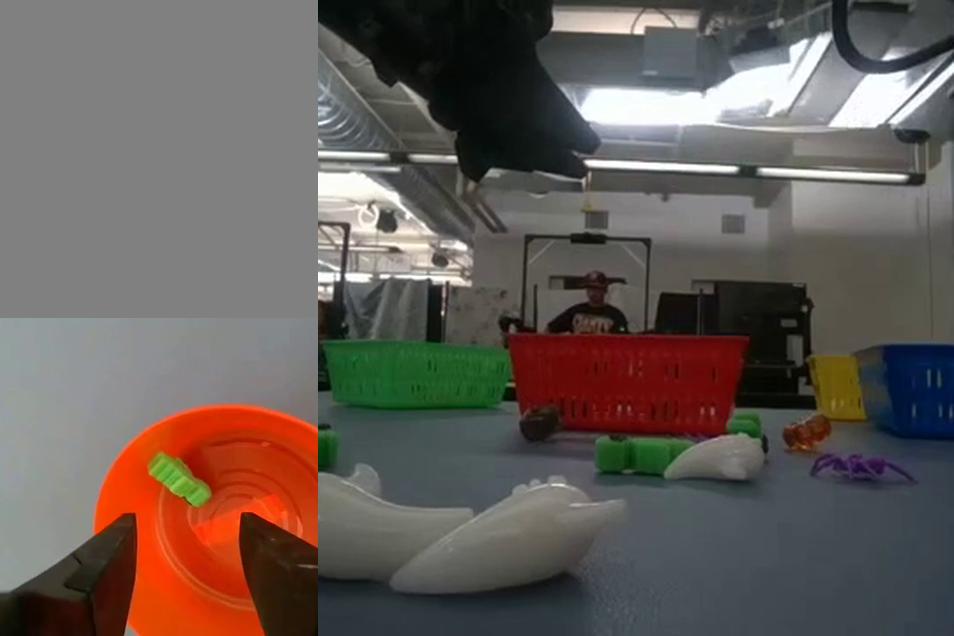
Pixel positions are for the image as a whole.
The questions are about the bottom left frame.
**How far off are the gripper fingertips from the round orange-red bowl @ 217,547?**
Estimated at 67 mm.

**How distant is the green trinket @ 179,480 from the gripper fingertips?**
About 38 mm from the green trinket @ 179,480.

